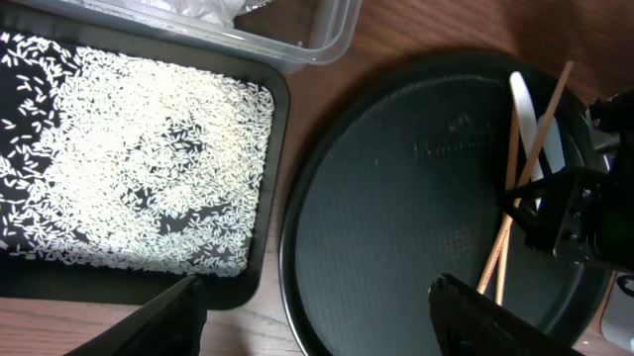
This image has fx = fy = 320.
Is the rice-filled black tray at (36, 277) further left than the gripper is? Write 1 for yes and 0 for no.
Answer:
1
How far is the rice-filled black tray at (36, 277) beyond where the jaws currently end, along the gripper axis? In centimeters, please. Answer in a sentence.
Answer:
Counting only the direction the gripper points, the rice-filled black tray at (36, 277) is ahead of the jaw tips by 11.0cm.
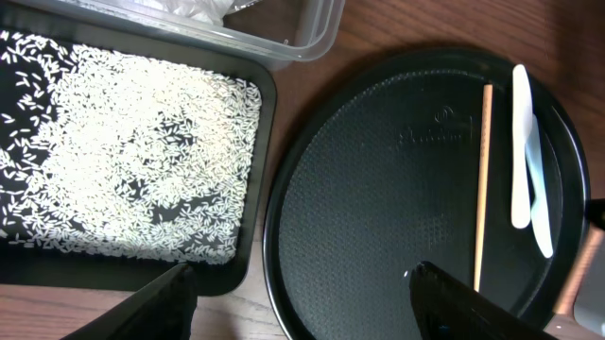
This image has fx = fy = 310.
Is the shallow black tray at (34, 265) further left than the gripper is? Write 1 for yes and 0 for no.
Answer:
1
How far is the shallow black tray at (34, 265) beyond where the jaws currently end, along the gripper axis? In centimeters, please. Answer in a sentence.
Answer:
Counting only the direction the gripper points, the shallow black tray at (34, 265) is ahead of the jaw tips by 10.9cm.
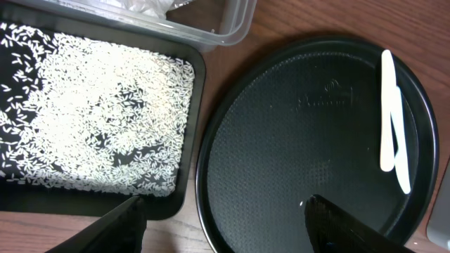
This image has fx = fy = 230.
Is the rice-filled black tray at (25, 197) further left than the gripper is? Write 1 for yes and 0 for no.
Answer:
1
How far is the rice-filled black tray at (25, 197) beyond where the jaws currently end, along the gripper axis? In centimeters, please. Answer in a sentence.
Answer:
Counting only the direction the gripper points, the rice-filled black tray at (25, 197) is ahead of the jaw tips by 11.0cm.
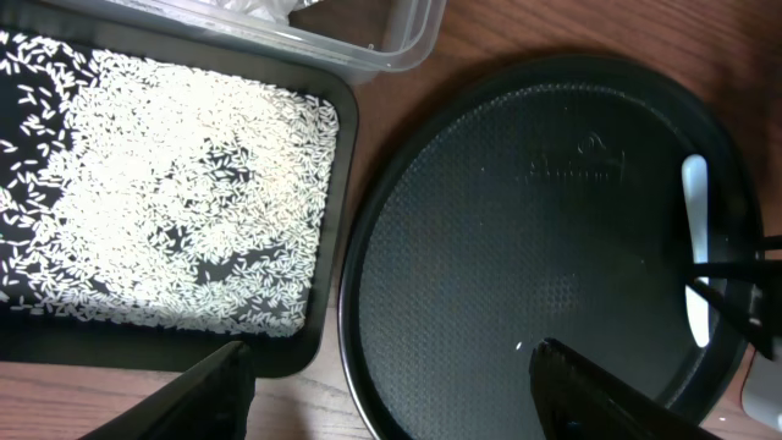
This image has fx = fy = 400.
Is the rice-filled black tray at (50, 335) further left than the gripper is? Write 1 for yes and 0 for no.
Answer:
1
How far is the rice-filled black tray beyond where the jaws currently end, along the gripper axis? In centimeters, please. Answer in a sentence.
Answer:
Counting only the direction the gripper points, the rice-filled black tray is ahead of the jaw tips by 11.2cm.
